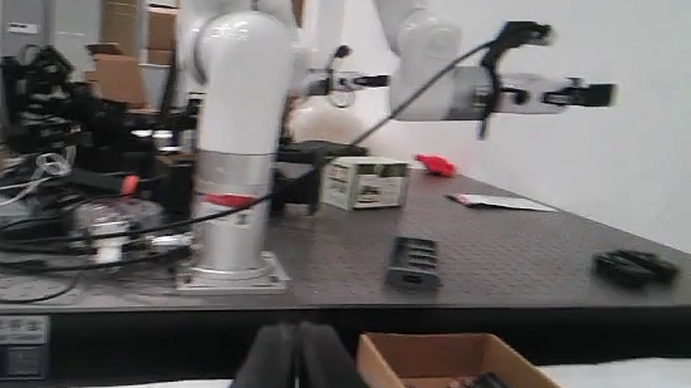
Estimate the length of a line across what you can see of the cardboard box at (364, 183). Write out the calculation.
Physical size ≈ 10.2 cm
Opposite edges: (364, 157), (364, 207)
Apparent size = 207 − 157 = 50 px
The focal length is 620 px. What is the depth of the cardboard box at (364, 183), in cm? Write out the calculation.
Distance from the camera = focal length × physical size / apparent size = 620 × 10.2 / 50 = 126.5 cm
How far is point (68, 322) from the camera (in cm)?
64.3
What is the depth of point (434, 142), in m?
2.109
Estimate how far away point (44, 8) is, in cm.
464.7
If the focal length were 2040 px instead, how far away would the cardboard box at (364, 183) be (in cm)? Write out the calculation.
Distance from the camera = focal length × physical size / apparent size = 2040 × 10.2 / 50 = 416.2 cm
